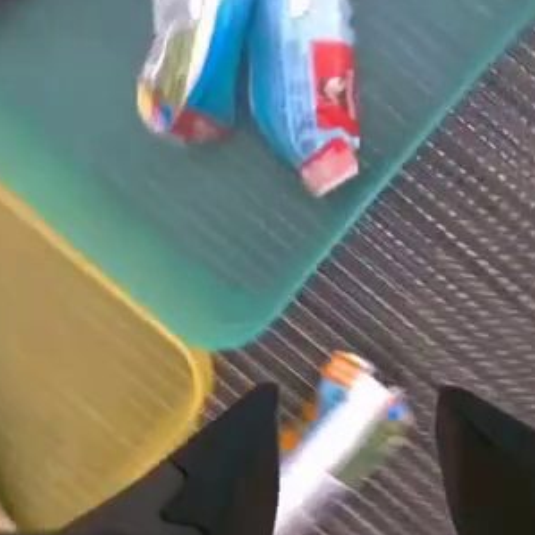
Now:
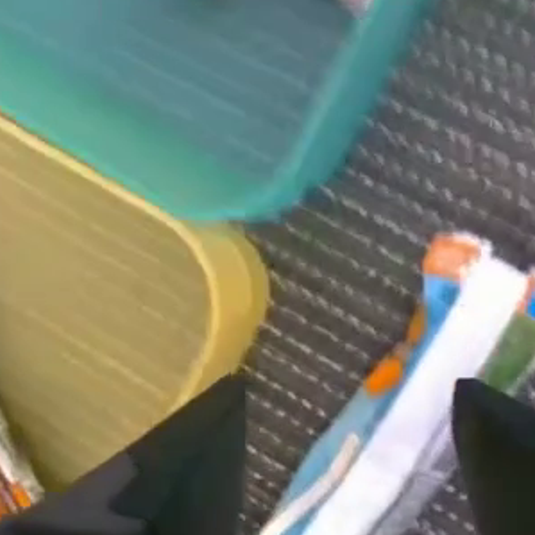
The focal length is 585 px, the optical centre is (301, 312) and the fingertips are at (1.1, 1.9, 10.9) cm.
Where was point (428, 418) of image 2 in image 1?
[313, 477]
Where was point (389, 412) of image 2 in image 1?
[289, 468]
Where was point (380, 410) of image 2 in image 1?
[284, 465]
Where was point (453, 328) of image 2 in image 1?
[338, 418]
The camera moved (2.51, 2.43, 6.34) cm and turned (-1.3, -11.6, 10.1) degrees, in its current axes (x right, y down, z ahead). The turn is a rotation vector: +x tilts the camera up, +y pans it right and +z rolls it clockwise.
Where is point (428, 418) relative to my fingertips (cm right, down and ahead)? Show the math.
Same point in image 1: (313, 477)
Lens distortion: small
Corrected for the turn = (313, 477) rotated by (1.3, 11.6, -10.1) degrees = (461, 452)
Shift in y = 452 − 418 = 34 px
Pixels from centre = 452 − 312 = 140 px
Depth = (focal length × move down − pixels from centre × move ahead) ÷ shift = (585 × 2.43 − 140 × 6.34) ÷ 34 = (1421.55 − 887.6) ÷ 34 = 533.95 ÷ 34 = 15.7 cm
Right of the camera = (x − centre x) × depth ÷ focal length = (428 − 301) × 15.7 ÷ 585 = 3.4 cm
Down from the camera = (y − centre y) × depth ÷ focal length = (418 − 312) × 15.7 ÷ 585 = 2.8 cm
Offset = (right, down, depth) − fingertips = (3.4, 2.8, 15.7) − (1.1, 1.9, 10.9) = (2.3, 0.9, 4.8) cm
Between the fingers? no
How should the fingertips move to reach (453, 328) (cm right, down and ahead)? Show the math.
Same point in image 1: (338, 418)
Lens distortion: small
Corrected for the turn = (338, 418) rotated by (1.3, 11.6, -10.1) degrees = (477, 389)
Shift in y = 389 − 328 = 61 px
Pixels from centre = 389 − 312 = 77 px
Depth = (focal length × move down − pixels from centre × move ahead) ÷ shift = (585 × 2.43 − 77 × 6.34) ÷ 61 = (1421.55 − 488.18) ÷ 61 = 933.37 ÷ 61 = 15.3 cm
Right of the camera = (x − centre x) × depth ÷ focal length = (453 − 301) × 15.3 ÷ 585 = 4.0 cm
Down from the camera = (y − centre y) × depth ÷ focal length = (328 − 312) × 15.3 ÷ 585 = 0.4 cm
Offset = (right, down, depth) − fingertips = (4.0, 0.4, 15.3) − (1.1, 1.9, 10.9) = (2.9, -1.5, 4.4) cm
Between the fingers? no
